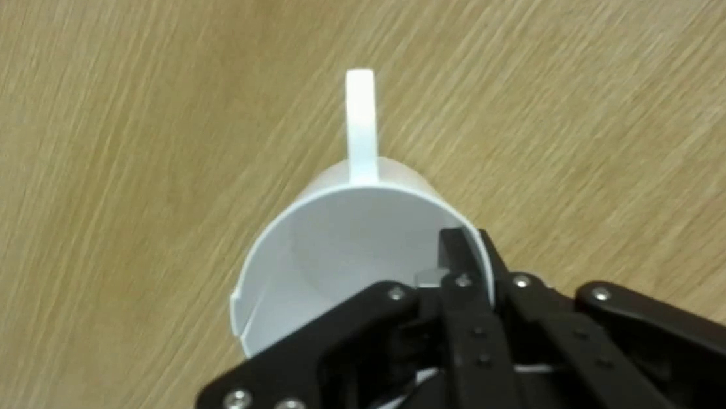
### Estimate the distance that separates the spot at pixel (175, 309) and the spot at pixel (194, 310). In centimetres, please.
1.1 centimetres

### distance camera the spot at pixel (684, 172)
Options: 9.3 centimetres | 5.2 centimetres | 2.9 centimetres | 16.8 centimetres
16.8 centimetres

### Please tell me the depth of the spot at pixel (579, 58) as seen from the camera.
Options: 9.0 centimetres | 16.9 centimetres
16.9 centimetres

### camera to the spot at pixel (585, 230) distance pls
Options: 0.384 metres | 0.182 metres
0.182 metres

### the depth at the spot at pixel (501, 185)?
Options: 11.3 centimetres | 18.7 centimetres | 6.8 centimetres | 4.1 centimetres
18.7 centimetres

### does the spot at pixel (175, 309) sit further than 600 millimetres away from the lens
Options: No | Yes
No

